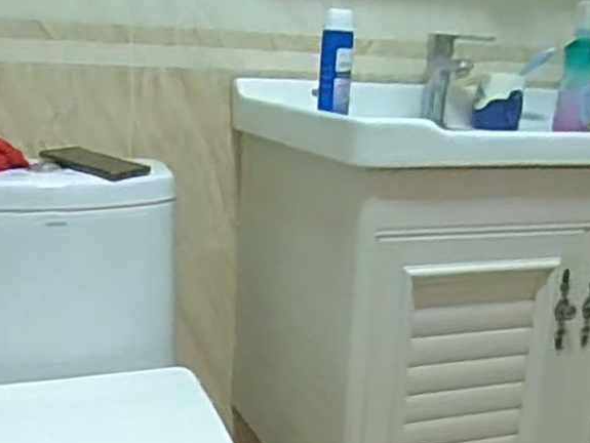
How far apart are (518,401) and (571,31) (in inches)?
25.15

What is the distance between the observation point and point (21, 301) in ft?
3.445

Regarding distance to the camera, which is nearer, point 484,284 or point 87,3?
point 484,284

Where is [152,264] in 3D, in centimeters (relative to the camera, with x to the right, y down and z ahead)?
(-19.9, 6.0, 109.6)

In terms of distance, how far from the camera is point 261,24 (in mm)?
1267

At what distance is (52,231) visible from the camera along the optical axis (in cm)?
104.2

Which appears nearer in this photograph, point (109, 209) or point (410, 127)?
point (410, 127)

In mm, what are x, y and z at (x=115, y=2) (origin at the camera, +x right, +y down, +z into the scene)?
(-262, -317, 1162)

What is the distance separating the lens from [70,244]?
1.054 m

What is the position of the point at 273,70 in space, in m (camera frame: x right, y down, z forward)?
(-0.034, -0.234, 1.243)

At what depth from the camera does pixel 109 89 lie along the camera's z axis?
3.917 ft

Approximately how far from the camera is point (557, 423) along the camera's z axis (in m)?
1.084

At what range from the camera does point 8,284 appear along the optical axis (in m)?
1.039

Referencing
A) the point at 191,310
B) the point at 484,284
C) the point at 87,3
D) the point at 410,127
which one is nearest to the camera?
the point at 410,127

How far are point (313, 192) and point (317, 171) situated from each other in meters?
0.031

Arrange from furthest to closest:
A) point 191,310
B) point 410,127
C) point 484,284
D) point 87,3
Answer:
point 191,310, point 87,3, point 484,284, point 410,127

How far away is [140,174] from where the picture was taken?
1062 millimetres

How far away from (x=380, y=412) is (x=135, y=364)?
1.191 ft

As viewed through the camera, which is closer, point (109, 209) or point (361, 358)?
point (361, 358)

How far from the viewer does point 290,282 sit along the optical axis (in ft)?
3.646

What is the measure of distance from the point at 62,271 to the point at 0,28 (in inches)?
14.05

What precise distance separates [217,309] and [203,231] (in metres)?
0.137

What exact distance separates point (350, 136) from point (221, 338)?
544mm
